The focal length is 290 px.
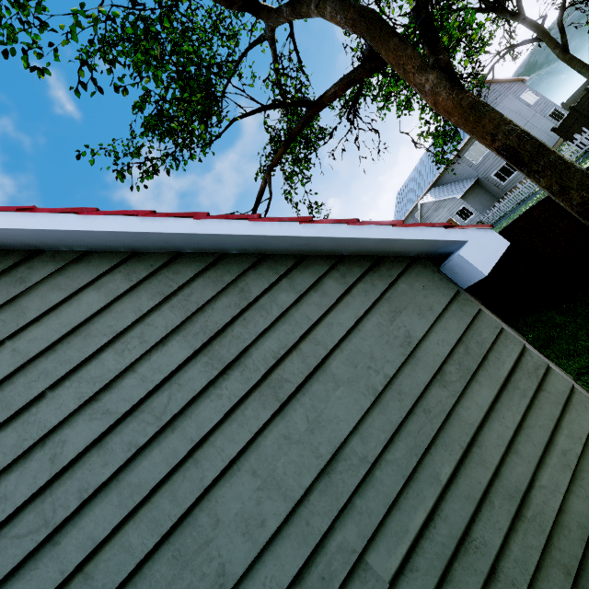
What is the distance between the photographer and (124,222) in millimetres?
2256

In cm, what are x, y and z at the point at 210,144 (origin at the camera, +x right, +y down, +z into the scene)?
(-189, -336, 661)

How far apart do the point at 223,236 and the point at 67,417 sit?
5.45ft

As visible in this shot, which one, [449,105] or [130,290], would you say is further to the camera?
[449,105]

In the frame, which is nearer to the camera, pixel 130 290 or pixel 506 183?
pixel 130 290

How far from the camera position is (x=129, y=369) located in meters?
2.16

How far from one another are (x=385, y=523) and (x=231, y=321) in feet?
5.89

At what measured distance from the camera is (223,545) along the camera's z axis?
1.84 meters

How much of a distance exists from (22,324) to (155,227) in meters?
1.18

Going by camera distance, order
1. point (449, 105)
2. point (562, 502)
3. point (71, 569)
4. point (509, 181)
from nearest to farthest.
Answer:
point (71, 569), point (562, 502), point (449, 105), point (509, 181)

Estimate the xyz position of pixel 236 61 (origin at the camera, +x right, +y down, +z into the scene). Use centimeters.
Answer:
(-184, -735, 927)

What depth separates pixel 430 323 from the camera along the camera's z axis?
2607 millimetres

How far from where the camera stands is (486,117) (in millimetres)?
4453

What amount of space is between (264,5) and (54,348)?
329 inches

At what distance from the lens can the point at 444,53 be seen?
481cm

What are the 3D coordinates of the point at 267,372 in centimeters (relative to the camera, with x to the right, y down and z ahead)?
(-21, 60, 229)

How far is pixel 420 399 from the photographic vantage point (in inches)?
92.8

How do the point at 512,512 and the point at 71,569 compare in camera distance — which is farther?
the point at 512,512

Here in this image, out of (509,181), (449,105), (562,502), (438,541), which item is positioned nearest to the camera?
(438,541)

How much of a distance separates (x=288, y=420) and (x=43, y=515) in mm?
1580

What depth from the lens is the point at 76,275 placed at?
2352 mm

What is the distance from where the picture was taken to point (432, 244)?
2.70 m

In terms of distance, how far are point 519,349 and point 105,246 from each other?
3.67m
